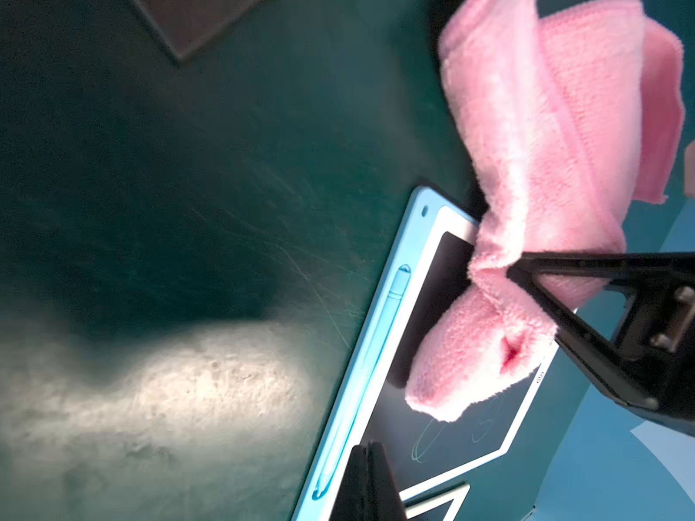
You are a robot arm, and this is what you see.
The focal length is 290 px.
What's the distance from my viewpoint to point (164, 200) in m? A rough figure will do.

Approx. 0.08 m

What's the distance from my viewpoint to point (442, 28) in m? A rough figure will do.

Approx. 0.11 m

What's the distance from my viewpoint to point (236, 427) in m? A rough figure will do.

Approx. 0.12 m

What's the distance from my viewpoint to point (291, 419) in m? A rough figure will do.

Approx. 0.13 m

What's the distance from my viewpoint to point (227, 470) in m? A rough figure will do.

Approx. 0.12 m

What's the distance from my viewpoint to point (241, 184) in m? A rough figure will do.

Approx. 0.09 m

Work out how far point (590, 345) is from the camera's viewpoint. [m] A rough figure will do.

Approx. 0.13 m

How far is point (241, 184) to point (227, 470) in m? A rough figure will do.

Approx. 0.11 m

